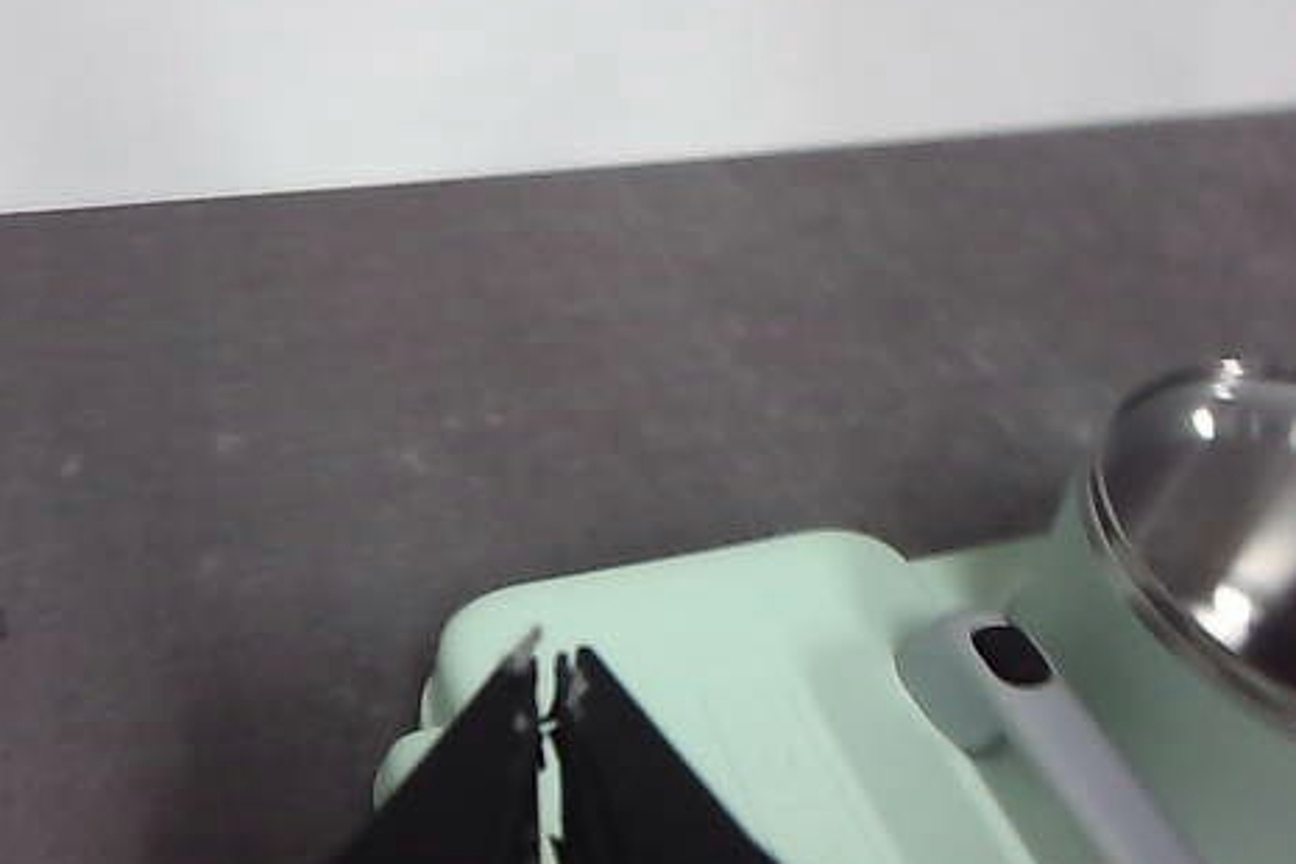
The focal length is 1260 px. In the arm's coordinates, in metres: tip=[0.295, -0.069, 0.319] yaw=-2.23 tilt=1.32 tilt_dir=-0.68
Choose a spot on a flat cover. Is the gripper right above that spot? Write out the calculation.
Flat cover: at (753, 695)
Where the gripper would land: below the picture
Error right in the picture ≈ 0.072 m
Error up in the picture ≈ 0.170 m
Picture right, in the arm's axes = (cos(yaw), sin(yaw)) = (cos(-2.23), sin(-2.23)) = (-0.612, -0.790)
Picture up, in the arm's axes = (-sin(yaw), cos(yaw)) = (0.790, -0.612)
Move = error right · picture right + error up · picture up = 0.072 · (-0.612, -0.790) + 0.170 · (0.790, -0.612) = (0.090, -0.161) m
Goal = tip + move = (0.295, -0.069) + (0.090, -0.161) = (0.385, -0.230) m
Distance to move = √(0.090² + (-0.161)²) = 0.184 m
Lined up (within 0.02 m)? 0.184 ≥ 0.02, so no
